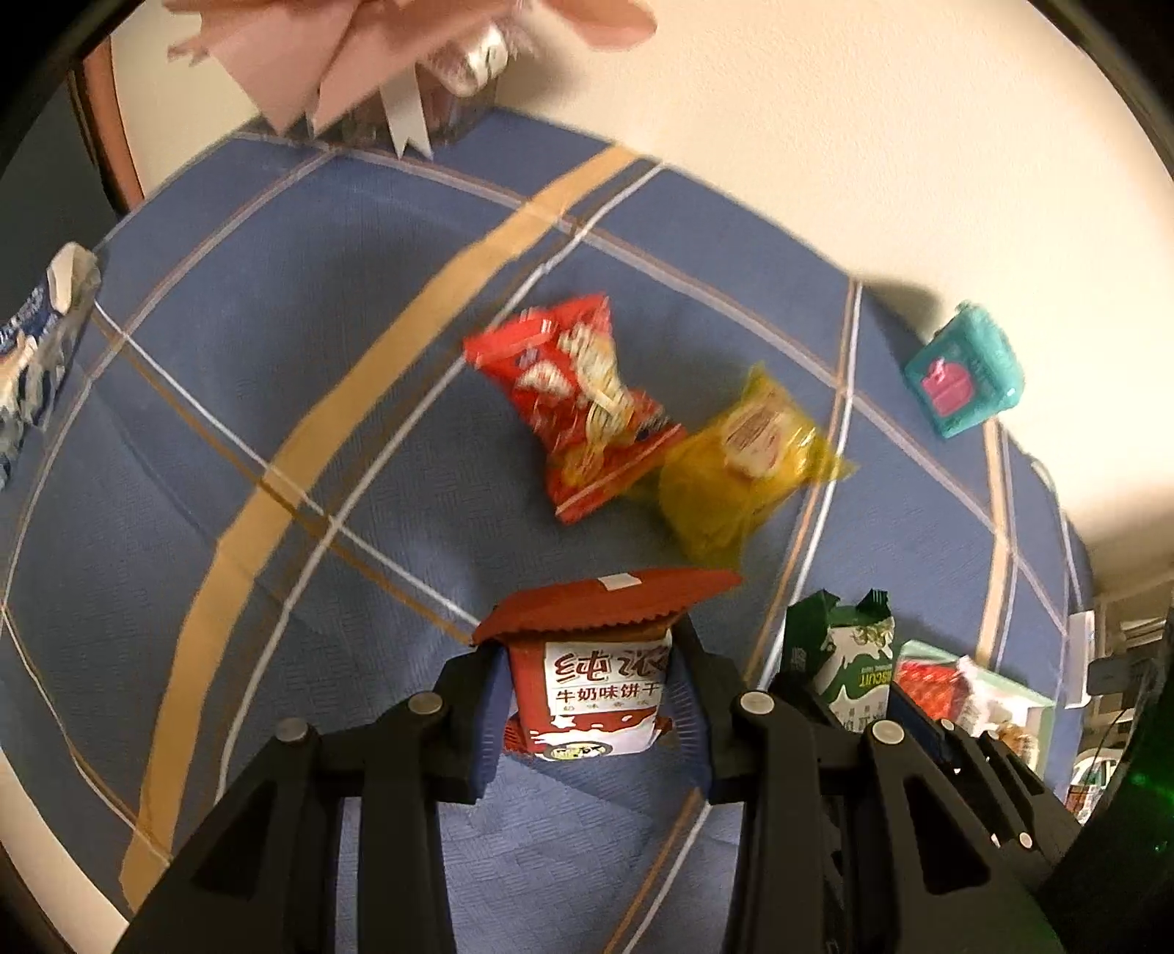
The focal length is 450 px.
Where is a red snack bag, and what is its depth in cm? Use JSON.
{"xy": [601, 432], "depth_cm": 16.9}
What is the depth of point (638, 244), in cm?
25.2
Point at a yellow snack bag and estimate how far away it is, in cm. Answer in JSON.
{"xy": [719, 485], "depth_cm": 16.4}
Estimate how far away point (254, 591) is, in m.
0.148
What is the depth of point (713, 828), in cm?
15.9
